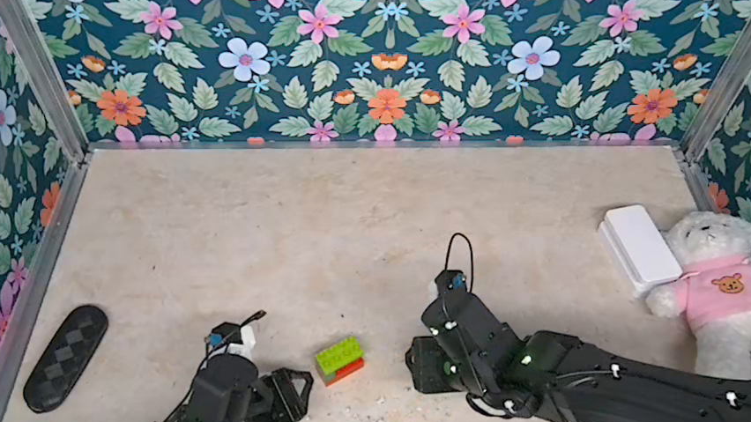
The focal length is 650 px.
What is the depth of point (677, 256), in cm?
99.9
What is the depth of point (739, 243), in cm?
97.4
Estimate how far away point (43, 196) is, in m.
1.164
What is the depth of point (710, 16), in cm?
105.5
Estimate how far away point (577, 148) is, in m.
1.241
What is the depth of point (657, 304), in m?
0.961
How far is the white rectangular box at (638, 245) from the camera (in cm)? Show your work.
Endpoints: (615, 208), (660, 282)
Physical size ≈ 13.7 cm
Apparent size = √((660 - 615)² + (282 - 208)²) = 87 px
Depth = focal length · physical size / apparent size = 650 · 13.7 / 87 = 102.4 cm
